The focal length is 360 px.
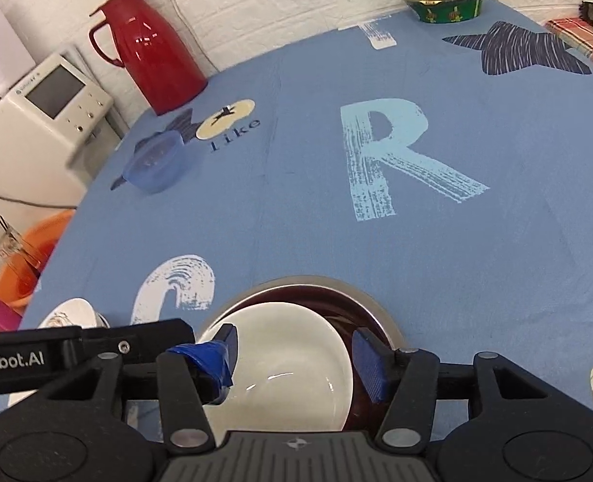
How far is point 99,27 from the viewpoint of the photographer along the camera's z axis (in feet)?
1.908

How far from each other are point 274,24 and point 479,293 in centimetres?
70.5

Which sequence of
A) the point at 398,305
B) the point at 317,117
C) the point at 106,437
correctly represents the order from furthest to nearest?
the point at 317,117
the point at 398,305
the point at 106,437

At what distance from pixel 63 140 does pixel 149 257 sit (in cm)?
48.2

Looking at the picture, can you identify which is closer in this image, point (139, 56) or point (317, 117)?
point (317, 117)

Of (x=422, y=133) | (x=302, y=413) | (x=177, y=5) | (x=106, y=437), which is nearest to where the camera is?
(x=106, y=437)

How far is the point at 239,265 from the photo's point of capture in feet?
1.058

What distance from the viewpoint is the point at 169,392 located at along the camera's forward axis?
2.84 inches

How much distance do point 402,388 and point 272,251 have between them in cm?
24.7

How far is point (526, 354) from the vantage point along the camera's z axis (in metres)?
0.179

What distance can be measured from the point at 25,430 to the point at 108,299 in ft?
1.206

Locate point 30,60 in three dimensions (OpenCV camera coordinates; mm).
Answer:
(-643, -437, 617)

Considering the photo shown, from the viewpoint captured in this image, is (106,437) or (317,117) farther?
(317,117)

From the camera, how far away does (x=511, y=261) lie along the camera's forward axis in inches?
8.70

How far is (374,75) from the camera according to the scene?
1.525 ft

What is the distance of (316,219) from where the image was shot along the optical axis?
1.056ft

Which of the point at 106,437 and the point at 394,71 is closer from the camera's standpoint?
the point at 106,437

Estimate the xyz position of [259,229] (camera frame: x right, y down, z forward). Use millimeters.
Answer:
(-35, -11, 344)

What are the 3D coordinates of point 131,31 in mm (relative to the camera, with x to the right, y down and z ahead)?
(-338, -429, 595)

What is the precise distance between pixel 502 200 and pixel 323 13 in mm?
611

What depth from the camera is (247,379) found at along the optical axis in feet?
0.737

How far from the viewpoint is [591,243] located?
0.650 feet

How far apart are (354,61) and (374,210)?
1.119 ft
